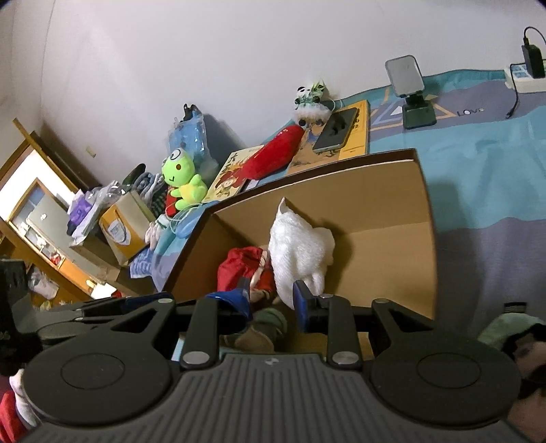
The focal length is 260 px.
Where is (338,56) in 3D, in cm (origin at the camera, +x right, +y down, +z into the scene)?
(15.3, -39.3, 49.3)

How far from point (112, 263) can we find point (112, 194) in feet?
1.221

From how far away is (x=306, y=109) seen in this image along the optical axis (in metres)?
0.570

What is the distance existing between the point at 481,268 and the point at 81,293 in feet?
8.455

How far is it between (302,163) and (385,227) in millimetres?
263

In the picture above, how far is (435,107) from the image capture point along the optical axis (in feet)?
1.316

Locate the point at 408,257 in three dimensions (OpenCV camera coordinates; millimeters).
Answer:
(156, 40, 261)

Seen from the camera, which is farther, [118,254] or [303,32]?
[118,254]

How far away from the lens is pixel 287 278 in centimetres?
27.2

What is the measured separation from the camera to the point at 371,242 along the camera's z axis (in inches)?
12.10

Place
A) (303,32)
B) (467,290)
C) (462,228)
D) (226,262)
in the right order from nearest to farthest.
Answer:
(467,290) < (462,228) < (226,262) < (303,32)

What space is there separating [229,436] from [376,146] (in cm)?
47.9

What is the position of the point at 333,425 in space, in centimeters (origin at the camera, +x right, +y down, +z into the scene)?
(1.2, 4.1, 3.8)

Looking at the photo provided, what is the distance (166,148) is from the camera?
97.2 cm

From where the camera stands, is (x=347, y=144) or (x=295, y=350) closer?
(x=295, y=350)

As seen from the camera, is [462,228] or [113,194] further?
[113,194]

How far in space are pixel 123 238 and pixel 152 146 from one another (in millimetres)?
475

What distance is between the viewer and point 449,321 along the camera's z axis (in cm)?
18.7

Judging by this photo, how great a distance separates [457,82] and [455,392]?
62.9 centimetres

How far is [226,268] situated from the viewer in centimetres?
33.3

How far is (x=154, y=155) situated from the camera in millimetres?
1061

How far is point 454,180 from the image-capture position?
0.281 metres

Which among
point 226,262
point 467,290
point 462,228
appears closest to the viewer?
point 467,290
